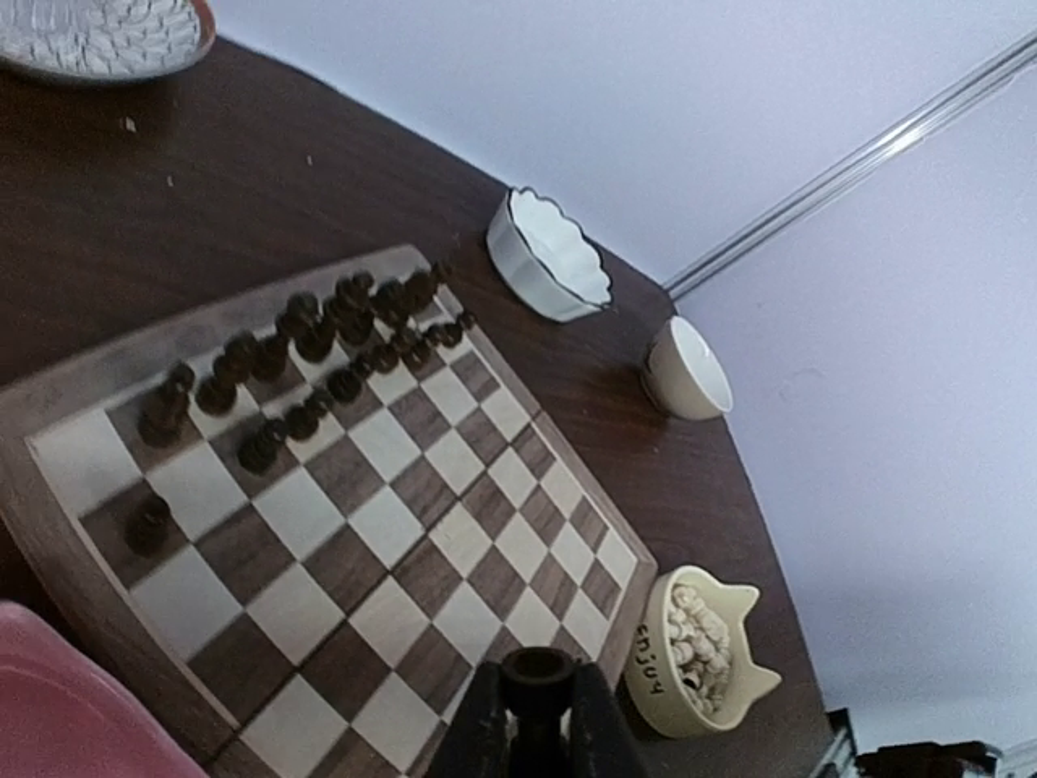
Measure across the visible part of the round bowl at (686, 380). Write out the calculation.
Actual span: about 10.2 cm
Opposite edges: (655, 337), (713, 418)
Apparent span = sqrt((713 - 655)^2 + (418 - 337)^2) = 100 px
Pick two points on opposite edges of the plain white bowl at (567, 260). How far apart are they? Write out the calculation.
Actual span: about 12.4 cm
Opposite edges: (504, 200), (585, 315)
Apparent span = sqrt((585 - 504)^2 + (315 - 200)^2) = 141 px
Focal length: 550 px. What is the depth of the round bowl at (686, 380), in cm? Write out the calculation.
Distance = focal length * actual span / apparent span = 550 * 10.2 / 100 = 56.1 cm
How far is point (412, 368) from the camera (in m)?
0.29
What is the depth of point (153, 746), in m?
0.11
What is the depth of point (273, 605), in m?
0.17
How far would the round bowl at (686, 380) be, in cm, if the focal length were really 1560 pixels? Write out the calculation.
Distance = focal length * actual span / apparent span = 1560 * 10.2 / 100 = 159.1 cm
